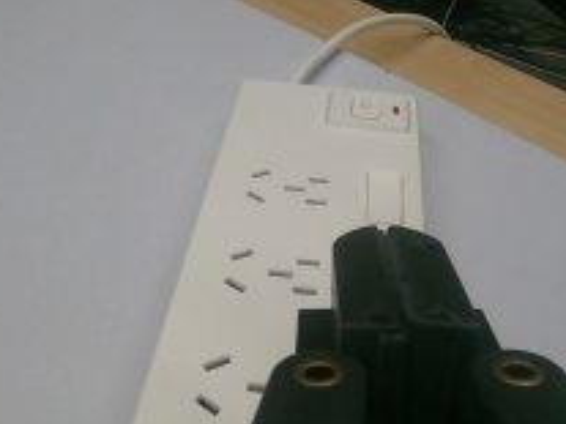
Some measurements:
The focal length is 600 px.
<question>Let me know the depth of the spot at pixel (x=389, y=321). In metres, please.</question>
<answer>Approximately 0.076 m.</answer>
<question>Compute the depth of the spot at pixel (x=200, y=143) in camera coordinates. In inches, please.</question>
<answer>Estimated at 11.6 in.</answer>
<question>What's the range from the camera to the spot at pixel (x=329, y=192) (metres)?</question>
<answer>Maybe 0.233 m.</answer>
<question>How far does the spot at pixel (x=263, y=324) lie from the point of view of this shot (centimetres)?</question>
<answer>The depth is 18.7 cm.</answer>
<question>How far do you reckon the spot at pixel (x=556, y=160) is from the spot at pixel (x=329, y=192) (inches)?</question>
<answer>Straight line: 5.3 in.</answer>
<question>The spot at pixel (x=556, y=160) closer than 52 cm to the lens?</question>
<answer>Yes.</answer>
